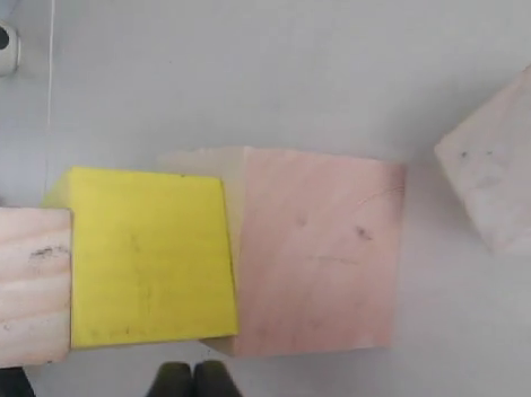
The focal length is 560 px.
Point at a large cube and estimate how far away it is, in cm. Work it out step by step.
Position in the image: (314, 219)
Edges: (282, 150), (282, 353)
Apparent size = 353 − 150 = 203 px
Actual size ≈ 7.8 cm
Depth = focal length × actual size ÷ apparent size = 560 × 7.8 ÷ 203 = 21.5 cm
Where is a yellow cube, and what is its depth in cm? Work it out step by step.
Position in the image: (150, 247)
Edges: (131, 172), (149, 342)
Apparent size = √((149 − 131)² + (342 − 172)²) = 171 px
Actual size ≈ 6.0 cm
Depth = focal length × actual size ÷ apparent size = 560 × 6.0 ÷ 171 = 19.6 cm
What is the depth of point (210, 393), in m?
0.100
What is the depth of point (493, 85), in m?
0.202
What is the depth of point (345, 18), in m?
0.271
